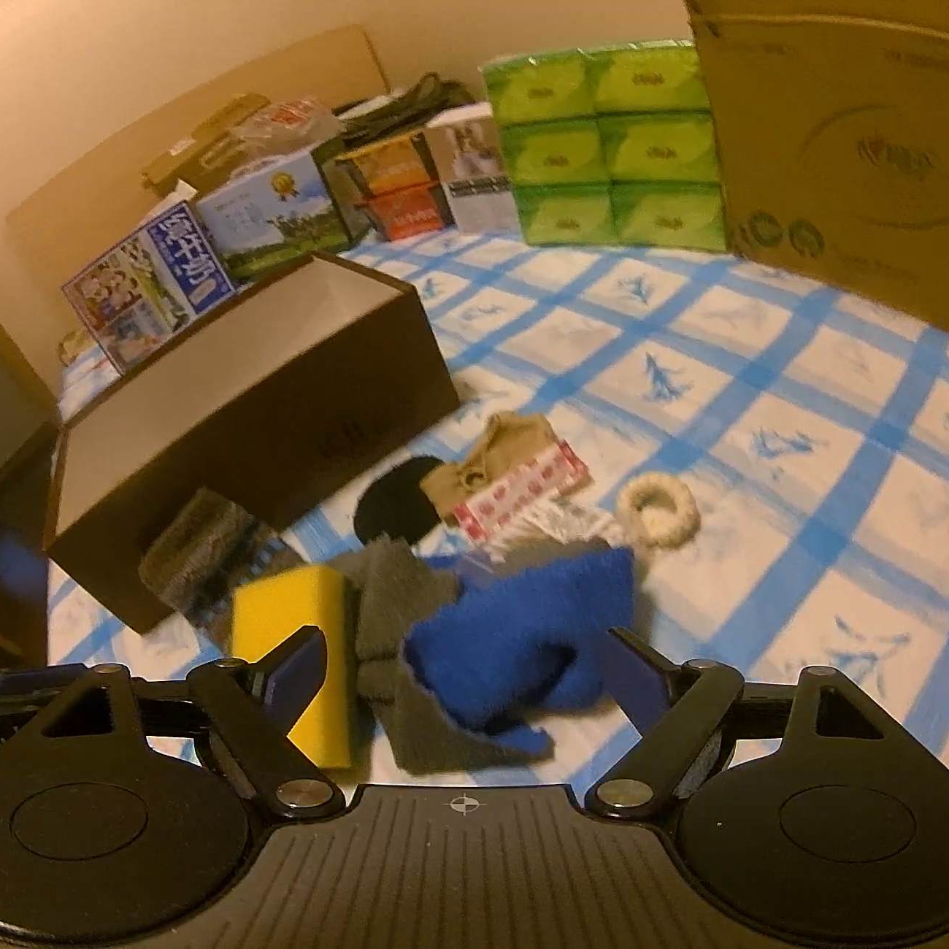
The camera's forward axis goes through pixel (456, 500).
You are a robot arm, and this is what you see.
Camera-frame coordinates of the cream scrunchie (x forward, y left, z up), in centimeters?
Answer: 31.8, -11.8, -0.4
